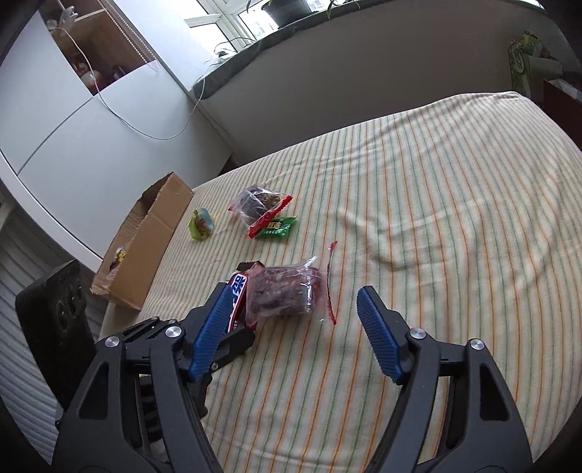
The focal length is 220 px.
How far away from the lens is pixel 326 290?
0.506 ft

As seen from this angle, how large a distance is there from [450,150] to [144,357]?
0.859ft

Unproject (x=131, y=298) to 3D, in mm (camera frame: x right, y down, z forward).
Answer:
(-236, 101, 257)

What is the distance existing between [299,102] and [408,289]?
67.5 centimetres

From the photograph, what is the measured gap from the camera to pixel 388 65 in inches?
18.26

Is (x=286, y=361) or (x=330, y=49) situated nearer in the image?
(x=286, y=361)

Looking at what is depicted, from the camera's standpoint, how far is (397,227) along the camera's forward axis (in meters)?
0.154

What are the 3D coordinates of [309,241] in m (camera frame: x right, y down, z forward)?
(0.015, 0.010, 0.191)

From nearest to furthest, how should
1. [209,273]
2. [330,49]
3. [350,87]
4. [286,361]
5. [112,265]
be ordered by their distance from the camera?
[286,361], [209,273], [112,265], [330,49], [350,87]

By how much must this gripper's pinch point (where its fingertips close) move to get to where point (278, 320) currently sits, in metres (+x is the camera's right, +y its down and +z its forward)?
(-0.011, 0.030, 0.028)

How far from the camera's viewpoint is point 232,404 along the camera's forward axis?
12.5cm

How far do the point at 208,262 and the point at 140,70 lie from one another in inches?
29.10

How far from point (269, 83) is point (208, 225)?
21.83 inches

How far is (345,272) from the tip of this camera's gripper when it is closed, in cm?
4.6

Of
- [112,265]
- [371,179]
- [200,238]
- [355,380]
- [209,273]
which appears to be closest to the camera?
[355,380]

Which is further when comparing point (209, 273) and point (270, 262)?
point (209, 273)

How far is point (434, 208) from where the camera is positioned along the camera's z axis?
5.74 inches

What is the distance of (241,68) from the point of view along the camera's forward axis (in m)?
0.564

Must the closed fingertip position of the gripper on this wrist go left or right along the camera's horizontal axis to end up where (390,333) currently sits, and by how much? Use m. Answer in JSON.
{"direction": "right", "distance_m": 0.037}

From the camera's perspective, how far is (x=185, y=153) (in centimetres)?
65.9

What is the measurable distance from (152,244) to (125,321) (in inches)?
5.64

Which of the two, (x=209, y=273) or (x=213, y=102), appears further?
(x=213, y=102)

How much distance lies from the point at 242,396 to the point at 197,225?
8.67 inches

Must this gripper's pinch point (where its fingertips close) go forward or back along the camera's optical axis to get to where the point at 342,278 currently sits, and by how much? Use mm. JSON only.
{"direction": "forward", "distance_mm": 25}

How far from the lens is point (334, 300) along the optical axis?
0.146 metres

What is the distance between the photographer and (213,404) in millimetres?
131

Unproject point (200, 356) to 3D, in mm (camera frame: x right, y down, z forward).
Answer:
(-34, 47, 68)
